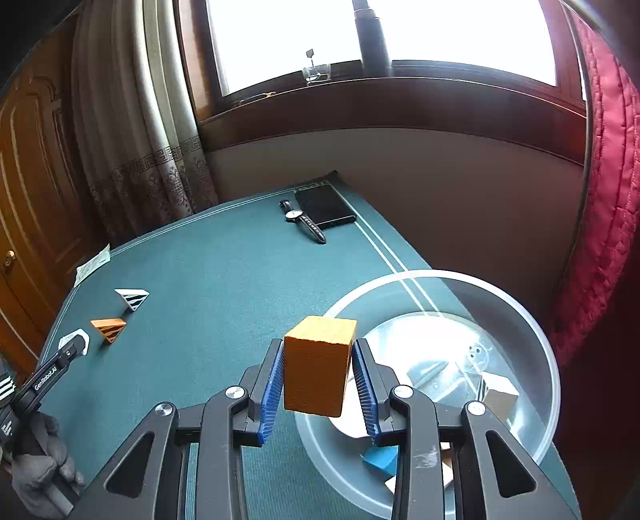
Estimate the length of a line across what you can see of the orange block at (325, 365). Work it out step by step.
Real size ≈ 2.9 cm
Edges: (284, 359), (348, 369)
Apparent size = √((348 − 284)² + (369 − 359)²) = 65 px
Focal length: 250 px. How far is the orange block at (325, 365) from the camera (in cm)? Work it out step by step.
Distance from the camera = focal length × real size / apparent size = 250 × 2.9 / 65 = 11.2 cm
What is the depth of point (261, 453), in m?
0.16
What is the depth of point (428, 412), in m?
0.07
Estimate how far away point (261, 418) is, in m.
0.07
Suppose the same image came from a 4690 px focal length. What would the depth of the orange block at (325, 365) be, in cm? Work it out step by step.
Distance from the camera = focal length × real size / apparent size = 4690 × 2.9 / 65 = 209.2 cm
